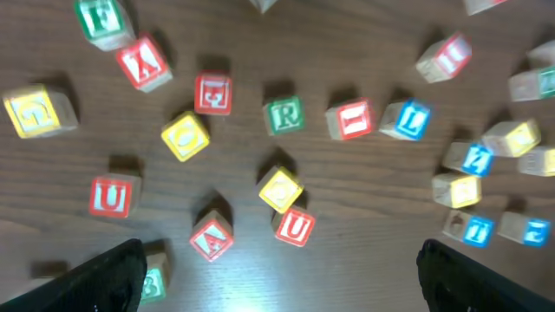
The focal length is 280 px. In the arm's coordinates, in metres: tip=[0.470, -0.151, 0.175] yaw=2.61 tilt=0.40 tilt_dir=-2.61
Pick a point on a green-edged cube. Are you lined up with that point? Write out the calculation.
Green-edged cube: pixel (284, 109)
Going straight down, the gripper lands at: (239, 169)
Error right in the image ≈ 0.038 m
Error up in the image ≈ 0.058 m
Image right, in the arm's axes = (cos(yaw), sin(yaw)) = (cos(2.61), sin(2.61)) = (-0.862, 0.507)
Image up, in the arm's axes = (-sin(yaw), cos(yaw)) = (-0.507, -0.862)
Move = error right × image right + error up × image up = 0.038 × (-0.862, 0.507) + 0.058 × (-0.507, -0.862) = (-0.062, -0.031) m
New position = tip + move = (0.470, -0.151) + (-0.062, -0.031) = (0.408, -0.182) m
Distance to move = √((-0.062)² + (-0.031)²) = 0.069 m
Lined up (within 0.02 m)? 0.069 ≥ 0.02, so no
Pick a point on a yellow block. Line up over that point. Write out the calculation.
Yellow block: pixel (282, 190)
Going straight down, the gripper lands at: (239, 169)
Error right in the image ≈ 0.037 m
Error up in the image ≈ -0.015 m
Image right, in the arm's axes = (cos(yaw), sin(yaw)) = (cos(2.61), sin(2.61)) = (-0.862, 0.507)
Image up, in the arm's axes = (-sin(yaw), cos(yaw)) = (-0.507, -0.862)
Move = error right × image right + error up × image up = 0.037 × (-0.862, 0.507) + (-0.015) × (-0.507, -0.862) = (-0.024, 0.032) m
New position = tip + move = (0.470, -0.151) + (-0.024, 0.032) = (0.446, -0.119) m
Distance to move = √((-0.024)² + 0.032²) = 0.040 m
Lined up before the move (within 0.02 m)? 0.040 ≥ 0.02, so no
